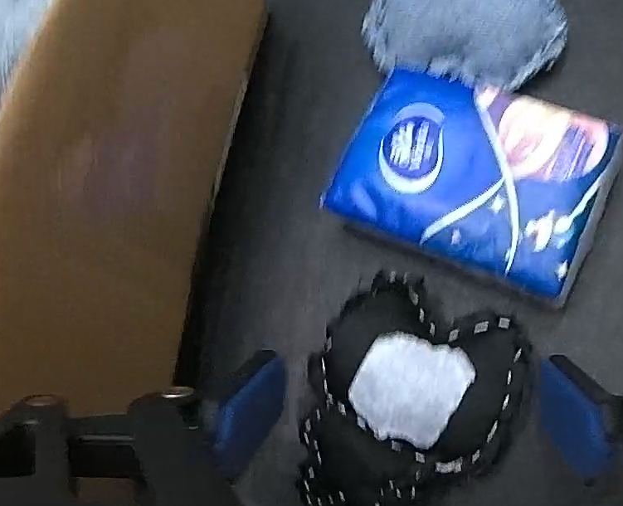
From where the picture was taken, the spot at (x=183, y=408) is about ten centimetres away.
The estimated depth of the spot at (x=622, y=5) from the camera is eighteen centimetres.
Between the spot at (x=459, y=411) and the spot at (x=326, y=153), the greater distance from the camera belongs to the spot at (x=326, y=153).
